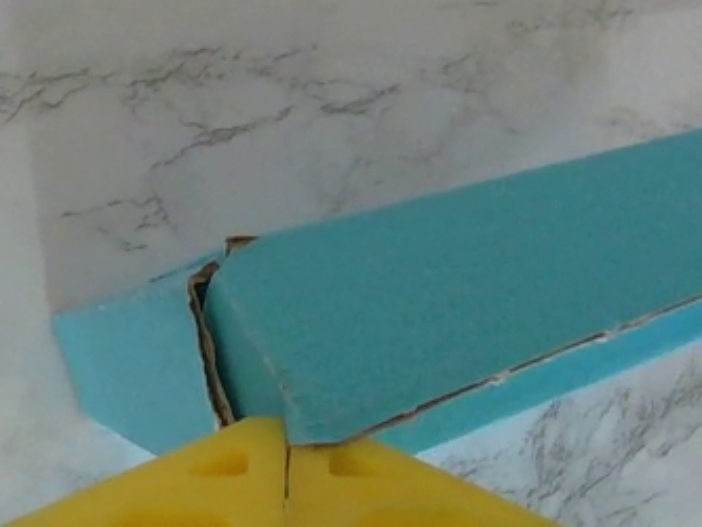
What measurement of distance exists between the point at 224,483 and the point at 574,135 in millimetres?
251

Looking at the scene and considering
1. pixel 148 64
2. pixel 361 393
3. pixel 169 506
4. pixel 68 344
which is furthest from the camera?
pixel 148 64

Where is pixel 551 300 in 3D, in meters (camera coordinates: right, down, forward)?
(0.027, 0.005, 0.117)

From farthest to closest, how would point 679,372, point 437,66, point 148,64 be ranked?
point 679,372, point 437,66, point 148,64

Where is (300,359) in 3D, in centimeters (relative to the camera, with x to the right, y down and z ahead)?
(-0.6, 1.1, 10.0)

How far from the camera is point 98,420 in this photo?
0.656ft

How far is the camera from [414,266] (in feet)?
0.383

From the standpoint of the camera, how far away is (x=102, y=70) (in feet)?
0.711

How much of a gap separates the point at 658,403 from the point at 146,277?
19.5 cm

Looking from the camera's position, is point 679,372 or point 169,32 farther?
point 679,372

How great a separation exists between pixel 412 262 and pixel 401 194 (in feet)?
0.481

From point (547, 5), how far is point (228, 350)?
0.233 meters

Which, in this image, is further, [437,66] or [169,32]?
[437,66]

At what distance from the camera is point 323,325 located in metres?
0.105

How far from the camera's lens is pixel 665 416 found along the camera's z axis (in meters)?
0.313

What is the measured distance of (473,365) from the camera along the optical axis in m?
0.105

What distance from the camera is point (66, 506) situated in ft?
0.233

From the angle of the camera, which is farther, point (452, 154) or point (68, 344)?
point (452, 154)

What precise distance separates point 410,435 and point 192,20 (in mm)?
167

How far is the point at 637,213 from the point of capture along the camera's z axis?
137mm

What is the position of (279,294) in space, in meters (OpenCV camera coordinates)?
(-0.010, 0.004, 0.108)

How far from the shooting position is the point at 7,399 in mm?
200

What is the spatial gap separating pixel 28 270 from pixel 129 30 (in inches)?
2.82
